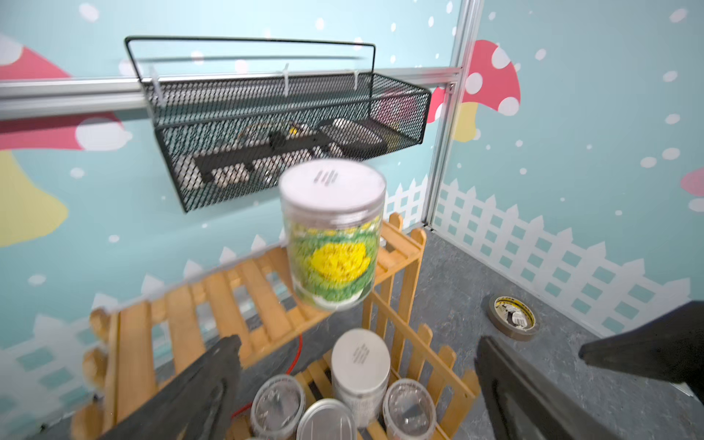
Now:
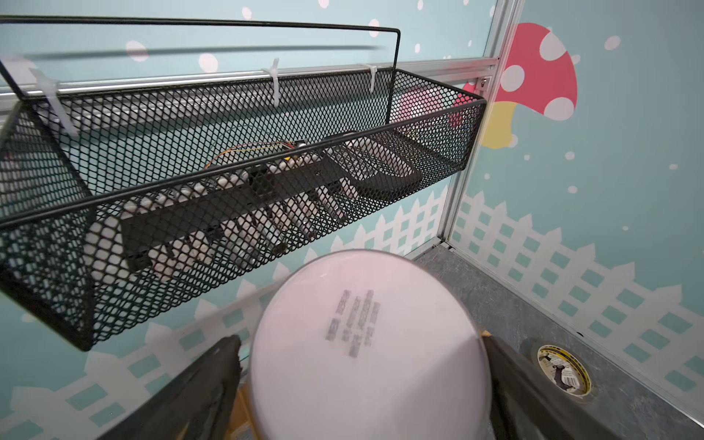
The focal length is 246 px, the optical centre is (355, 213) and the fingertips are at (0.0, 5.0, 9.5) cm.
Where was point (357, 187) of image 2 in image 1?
[342, 149]
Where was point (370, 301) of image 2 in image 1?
[333, 173]
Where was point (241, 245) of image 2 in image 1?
[265, 173]
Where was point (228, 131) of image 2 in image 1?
[253, 113]
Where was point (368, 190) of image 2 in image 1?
[348, 150]
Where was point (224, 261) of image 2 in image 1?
[255, 181]
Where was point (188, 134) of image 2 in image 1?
[227, 113]
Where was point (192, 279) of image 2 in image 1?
[237, 188]
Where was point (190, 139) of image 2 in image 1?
[229, 117]
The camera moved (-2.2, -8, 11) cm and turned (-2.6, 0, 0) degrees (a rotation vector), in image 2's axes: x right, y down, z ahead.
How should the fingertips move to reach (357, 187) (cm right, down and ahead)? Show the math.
Match in image 1: (342, 149)
Lens distortion: small, but non-square pixels can throw off triangulation
Depth by eye ≈ 24.6 cm
Right of the camera ≈ 0.2 cm
Down from the camera ≈ -2.4 cm
From the fingertips = (right, down, depth) - fingertips = (0.2, -2.4, 24.6) - (0.0, 5.0, 9.5) = (0.2, -7.4, 15.1) cm
Would closing now pinch that exact spot? no
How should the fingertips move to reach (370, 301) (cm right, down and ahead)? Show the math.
Match in image 1: (333, 173)
Lens distortion: small, but non-square pixels can throw off triangulation
Depth by eye ≈ 9.3 cm
Right of the camera ≈ 0.6 cm
Down from the camera ≈ 3.1 cm
From the fingertips = (right, down, depth) - fingertips = (0.6, 3.1, 9.3) - (0.0, 5.0, 9.5) = (0.6, -1.9, -0.2) cm
Would closing now pinch that exact spot? no
